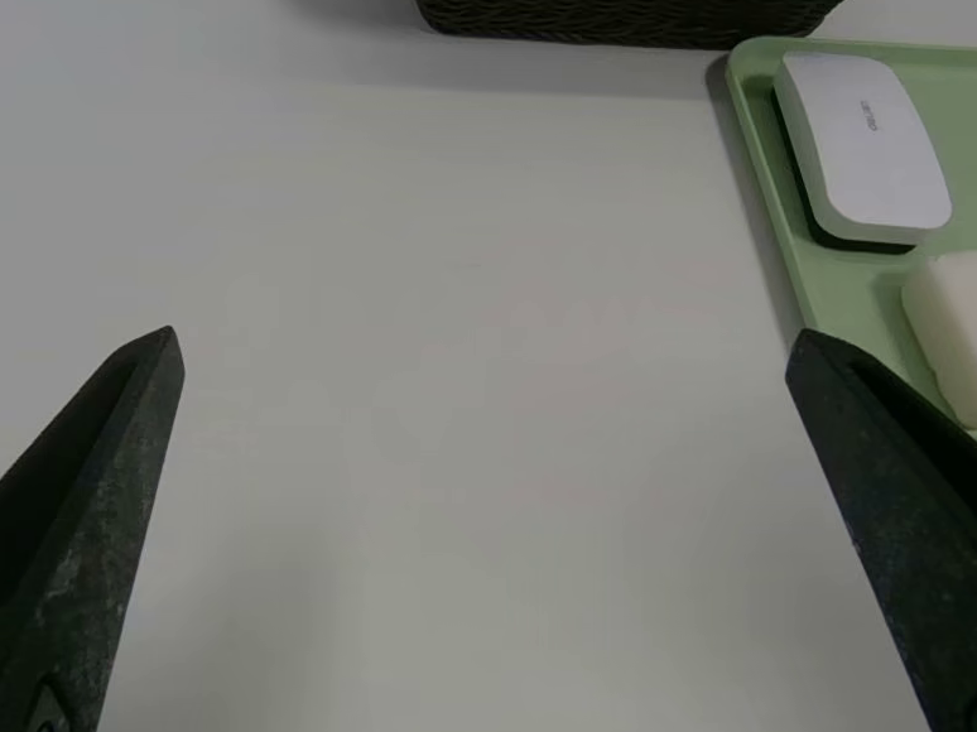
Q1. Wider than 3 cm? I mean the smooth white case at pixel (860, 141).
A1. yep

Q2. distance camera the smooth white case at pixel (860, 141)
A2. around 38.4 cm

